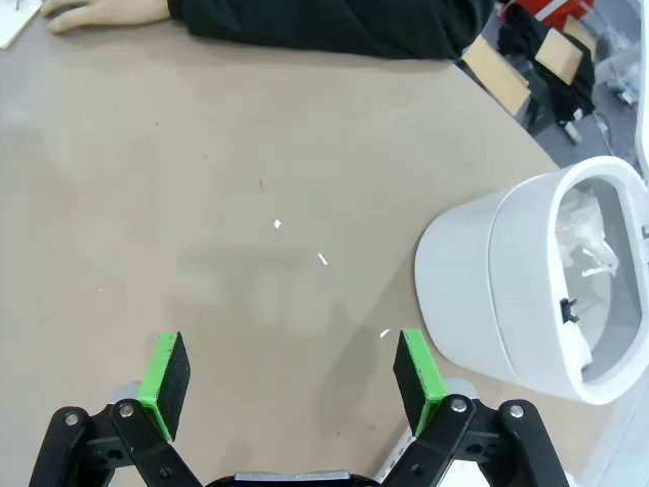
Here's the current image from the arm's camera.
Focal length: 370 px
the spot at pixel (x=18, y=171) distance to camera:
208 millimeters
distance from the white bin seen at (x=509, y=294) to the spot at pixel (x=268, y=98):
207 millimeters
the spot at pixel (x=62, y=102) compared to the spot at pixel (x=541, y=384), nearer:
the spot at pixel (x=541, y=384)
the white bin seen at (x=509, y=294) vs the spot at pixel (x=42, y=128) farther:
the spot at pixel (x=42, y=128)
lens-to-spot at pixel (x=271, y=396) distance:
237 millimeters
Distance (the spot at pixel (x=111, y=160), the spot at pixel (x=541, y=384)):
306 millimeters
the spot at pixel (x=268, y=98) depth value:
258 millimeters
